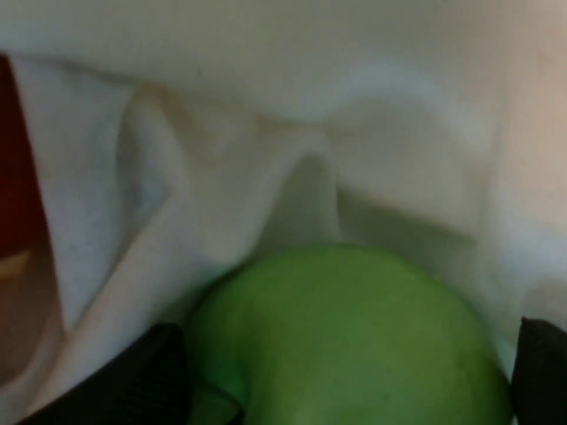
Q1. How far off is the point at (555, 379) from the point at (558, 345), in mm? Return JSON.
A1. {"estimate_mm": 14}

Q2. depth of the point at (558, 345)
Report lengths in mm. Return JSON.
A2. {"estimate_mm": 102}

Q3. Can you tell if the point at (496, 362) is closer to the camera than the point at (555, 379)? Return JSON.
A3. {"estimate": false}

Q4. Check which of the point at (501, 406) and the point at (550, 386) is farther from the camera. Return JSON.
A4. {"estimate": "point at (501, 406)"}

